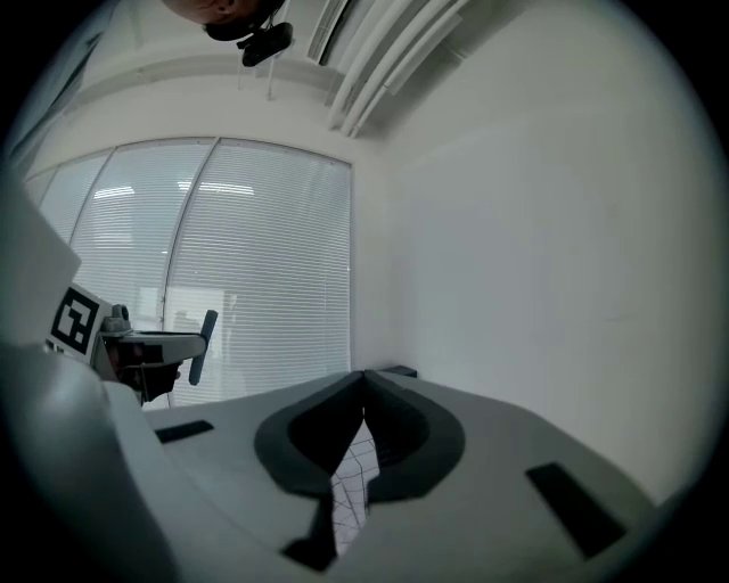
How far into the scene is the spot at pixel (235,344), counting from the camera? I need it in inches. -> About 29.5 in from the camera.
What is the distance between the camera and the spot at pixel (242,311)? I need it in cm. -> About 79.0 cm.
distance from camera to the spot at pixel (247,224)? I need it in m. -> Maybe 0.846 m.
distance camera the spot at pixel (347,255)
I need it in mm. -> I'd say 1093 mm.
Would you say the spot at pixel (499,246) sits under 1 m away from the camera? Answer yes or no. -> yes
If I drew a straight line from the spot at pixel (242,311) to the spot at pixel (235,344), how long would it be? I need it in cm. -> My estimate is 17.8 cm.
